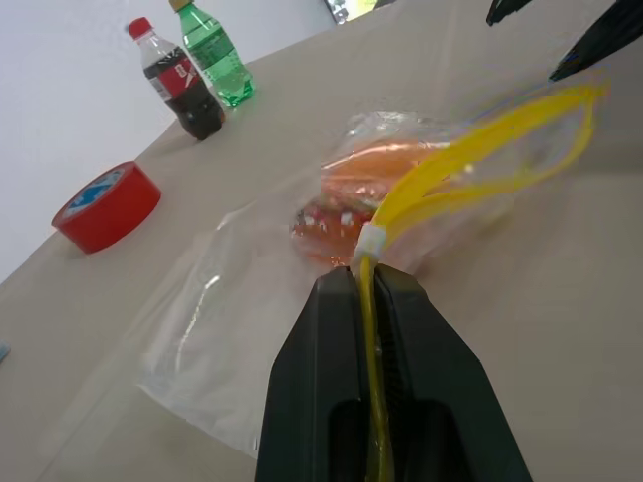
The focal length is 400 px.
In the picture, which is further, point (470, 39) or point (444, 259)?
point (470, 39)

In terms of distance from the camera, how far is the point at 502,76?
27.2 cm

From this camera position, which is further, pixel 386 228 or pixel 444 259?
pixel 444 259

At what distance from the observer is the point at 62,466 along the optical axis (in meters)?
0.20

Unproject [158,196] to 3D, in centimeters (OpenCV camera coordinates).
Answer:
(-18.6, -5.4, 44.9)

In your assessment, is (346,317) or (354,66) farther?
(354,66)

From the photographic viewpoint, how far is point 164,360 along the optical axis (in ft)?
0.73

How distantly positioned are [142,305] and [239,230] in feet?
0.29

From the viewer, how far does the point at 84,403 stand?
0.23m

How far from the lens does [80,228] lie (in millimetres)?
404

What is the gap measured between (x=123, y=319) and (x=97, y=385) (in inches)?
2.16

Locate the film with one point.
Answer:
(366, 191)

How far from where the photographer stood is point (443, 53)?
1.155ft

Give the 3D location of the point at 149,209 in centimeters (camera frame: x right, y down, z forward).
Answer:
(-18.9, -3.8, 43.1)

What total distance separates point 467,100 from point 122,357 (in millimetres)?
287

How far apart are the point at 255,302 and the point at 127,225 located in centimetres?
26.4

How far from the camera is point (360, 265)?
9.2cm

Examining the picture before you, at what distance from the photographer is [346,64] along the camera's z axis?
0.47 meters
